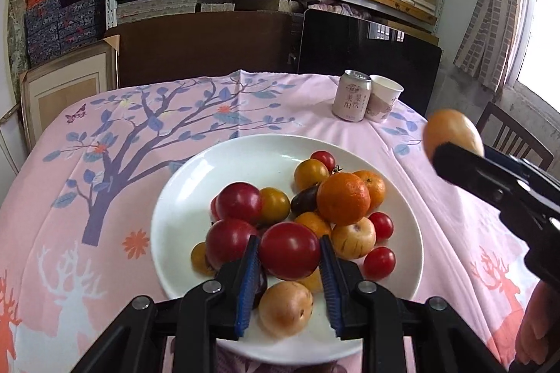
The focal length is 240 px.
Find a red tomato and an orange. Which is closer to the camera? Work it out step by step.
Red tomato: at (288, 253), depth ≈ 10.4 cm
Orange: at (344, 199), depth ≈ 18.6 cm
Compare the depths: 10.4 < 18.6
Closer to the camera: red tomato
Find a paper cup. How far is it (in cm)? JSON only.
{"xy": [387, 91], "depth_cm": 40.1}
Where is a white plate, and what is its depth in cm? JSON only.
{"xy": [263, 161], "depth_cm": 28.8}
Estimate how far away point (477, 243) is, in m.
0.245
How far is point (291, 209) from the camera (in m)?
0.225
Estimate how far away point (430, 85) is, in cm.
128.1
